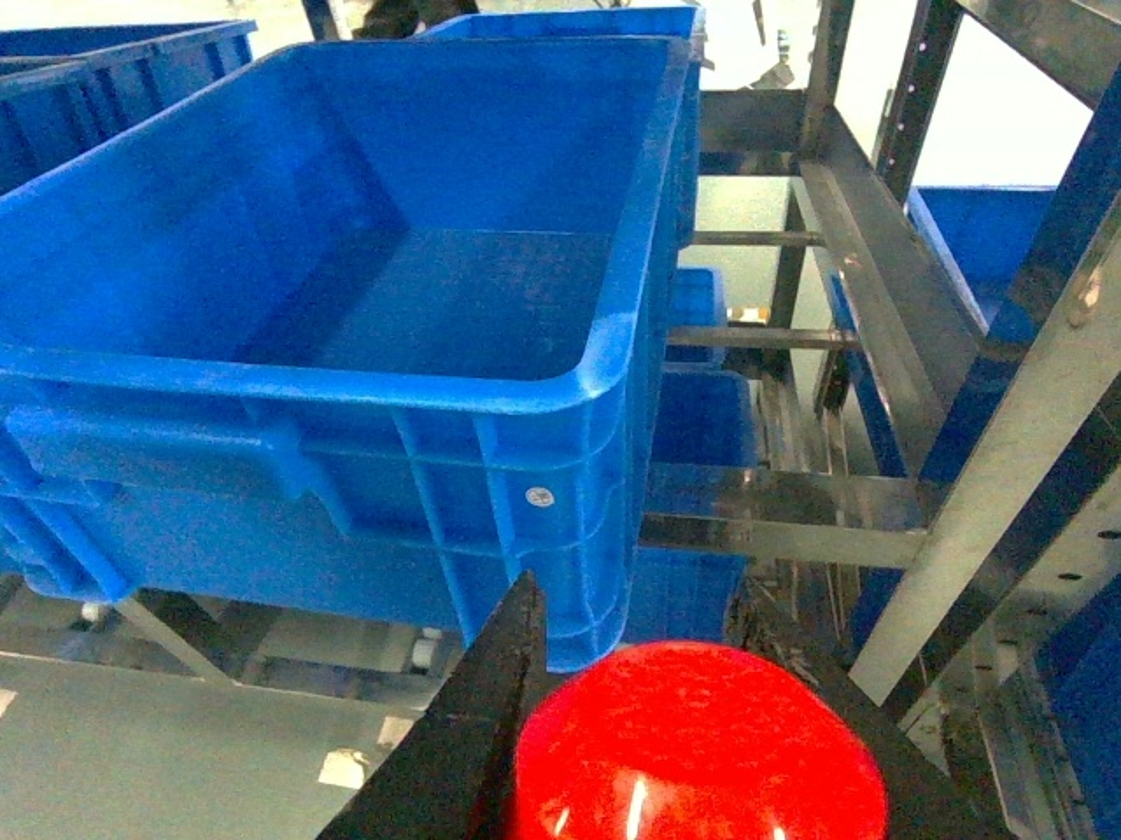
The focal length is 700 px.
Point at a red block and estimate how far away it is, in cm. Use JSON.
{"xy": [692, 744], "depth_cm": 6.1}
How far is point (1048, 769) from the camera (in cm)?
62.0
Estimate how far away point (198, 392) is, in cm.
22.1
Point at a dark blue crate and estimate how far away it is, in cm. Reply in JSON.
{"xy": [352, 298], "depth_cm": 57.9}
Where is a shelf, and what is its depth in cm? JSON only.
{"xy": [981, 475], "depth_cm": 34.0}
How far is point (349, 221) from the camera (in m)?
0.653
